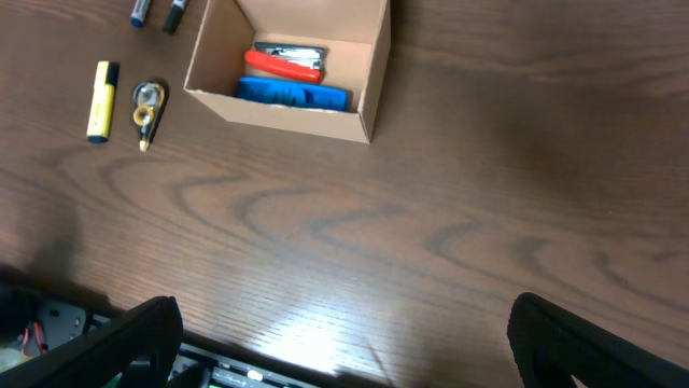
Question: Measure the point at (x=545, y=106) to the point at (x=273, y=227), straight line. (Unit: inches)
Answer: I get 14 inches.

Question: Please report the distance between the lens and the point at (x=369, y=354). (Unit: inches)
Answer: It's 15 inches away.

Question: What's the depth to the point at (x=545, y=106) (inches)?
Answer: About 16 inches from the camera.

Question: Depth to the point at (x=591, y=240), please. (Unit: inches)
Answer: The point at (x=591, y=240) sits about 14 inches away.

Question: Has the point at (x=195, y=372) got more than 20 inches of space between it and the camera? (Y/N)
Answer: N

